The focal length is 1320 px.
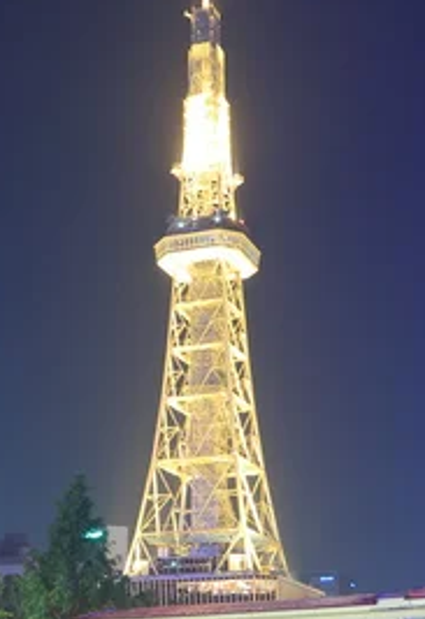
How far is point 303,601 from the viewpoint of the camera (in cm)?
3624

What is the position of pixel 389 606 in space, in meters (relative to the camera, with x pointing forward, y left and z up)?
(34.71, -4.57, -7.75)

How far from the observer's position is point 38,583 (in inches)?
1976

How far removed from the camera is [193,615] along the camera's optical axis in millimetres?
37375

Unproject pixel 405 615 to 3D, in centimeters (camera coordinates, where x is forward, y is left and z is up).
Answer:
(3642, -523, -837)

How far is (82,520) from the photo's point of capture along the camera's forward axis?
5139 cm

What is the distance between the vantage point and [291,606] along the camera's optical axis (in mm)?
36380

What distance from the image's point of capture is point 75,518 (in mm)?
51434

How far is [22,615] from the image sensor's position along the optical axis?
5334cm

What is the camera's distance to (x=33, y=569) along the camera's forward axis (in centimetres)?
5145

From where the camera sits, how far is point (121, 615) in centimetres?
3840
